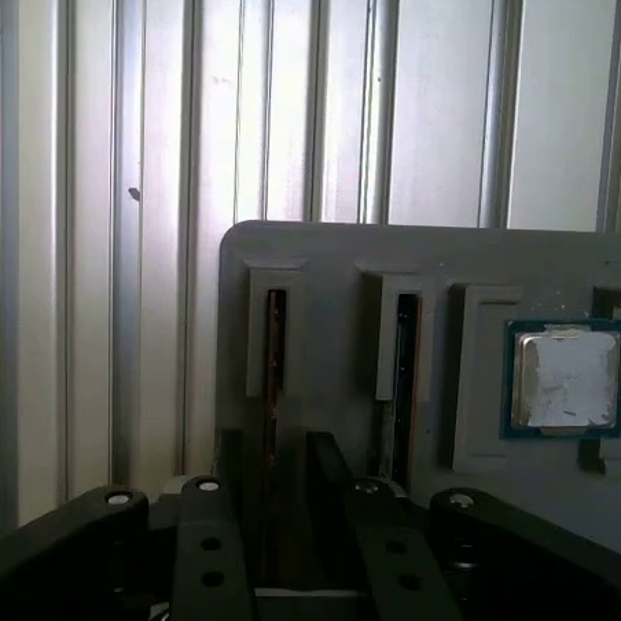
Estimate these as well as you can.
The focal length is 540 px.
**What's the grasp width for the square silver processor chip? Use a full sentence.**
The square silver processor chip is approximately 1.3 inches in width.

